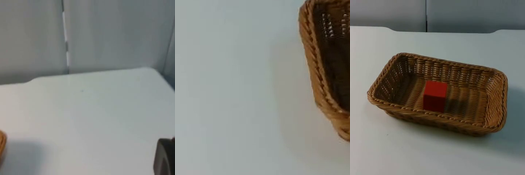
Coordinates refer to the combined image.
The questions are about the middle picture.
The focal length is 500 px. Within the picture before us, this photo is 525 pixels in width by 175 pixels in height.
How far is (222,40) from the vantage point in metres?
0.633

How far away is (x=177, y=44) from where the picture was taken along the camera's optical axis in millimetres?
630

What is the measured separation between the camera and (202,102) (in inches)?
22.13

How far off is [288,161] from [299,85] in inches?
4.12

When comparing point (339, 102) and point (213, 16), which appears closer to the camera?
point (339, 102)

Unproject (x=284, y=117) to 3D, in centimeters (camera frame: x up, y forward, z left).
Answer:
(-3.3, 54.7, -2.4)

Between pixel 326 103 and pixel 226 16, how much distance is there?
0.239m

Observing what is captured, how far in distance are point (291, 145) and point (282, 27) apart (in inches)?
7.29

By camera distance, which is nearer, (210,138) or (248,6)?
(210,138)

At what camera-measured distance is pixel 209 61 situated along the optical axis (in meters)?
0.607

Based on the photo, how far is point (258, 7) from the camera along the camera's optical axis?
676mm

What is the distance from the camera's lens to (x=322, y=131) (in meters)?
0.533

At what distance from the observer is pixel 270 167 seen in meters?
0.501

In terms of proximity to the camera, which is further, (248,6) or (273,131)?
(248,6)

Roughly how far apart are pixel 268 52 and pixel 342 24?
0.094 m

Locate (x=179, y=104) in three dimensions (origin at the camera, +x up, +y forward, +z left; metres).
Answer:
(-0.019, 0.560, 0.093)

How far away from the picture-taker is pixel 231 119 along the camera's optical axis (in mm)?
547
